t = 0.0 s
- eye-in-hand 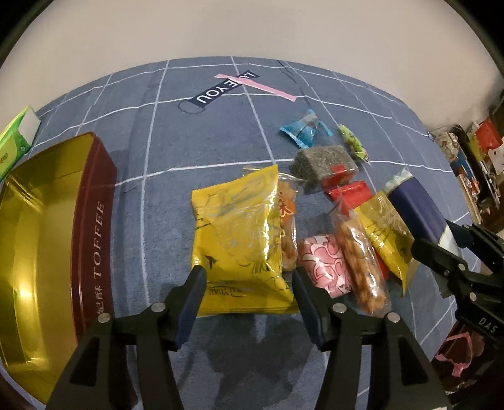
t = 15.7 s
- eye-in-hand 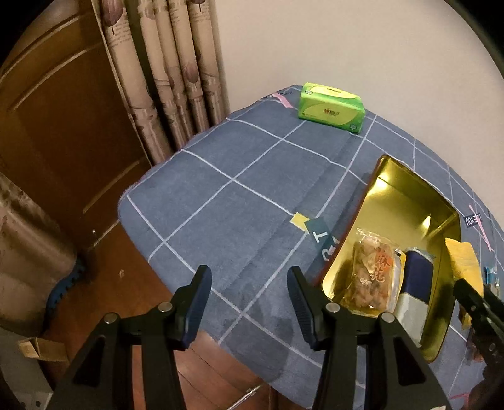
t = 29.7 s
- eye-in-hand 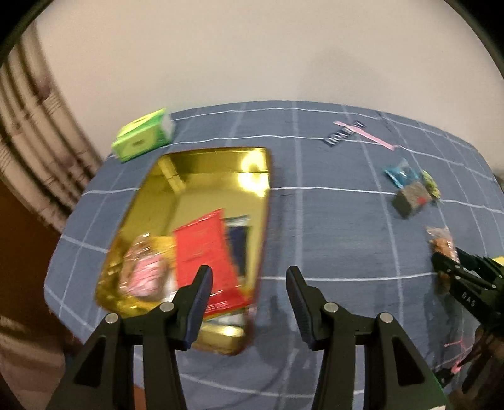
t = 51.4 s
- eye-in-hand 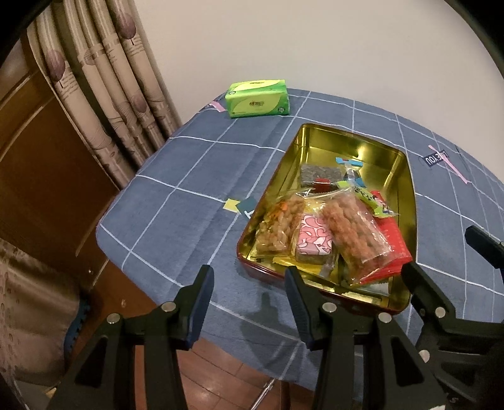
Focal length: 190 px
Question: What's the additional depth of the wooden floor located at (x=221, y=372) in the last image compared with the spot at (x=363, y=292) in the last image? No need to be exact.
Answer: ~365 mm

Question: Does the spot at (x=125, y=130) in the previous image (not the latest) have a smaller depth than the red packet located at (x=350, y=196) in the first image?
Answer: Nope

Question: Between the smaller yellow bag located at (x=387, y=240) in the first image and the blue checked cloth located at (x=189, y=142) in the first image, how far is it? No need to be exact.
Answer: ~210 mm

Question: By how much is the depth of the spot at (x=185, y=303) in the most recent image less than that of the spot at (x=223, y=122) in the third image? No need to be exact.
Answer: 310 mm

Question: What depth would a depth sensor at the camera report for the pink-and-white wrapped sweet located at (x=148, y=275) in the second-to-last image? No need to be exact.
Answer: ~161 mm

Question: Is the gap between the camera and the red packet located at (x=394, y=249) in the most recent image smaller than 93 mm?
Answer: Nope

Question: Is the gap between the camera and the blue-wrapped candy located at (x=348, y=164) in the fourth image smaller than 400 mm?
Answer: Yep

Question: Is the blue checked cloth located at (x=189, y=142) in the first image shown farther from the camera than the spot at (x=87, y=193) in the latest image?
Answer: Nope

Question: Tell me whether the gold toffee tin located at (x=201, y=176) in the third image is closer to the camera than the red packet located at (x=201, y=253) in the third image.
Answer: Nope

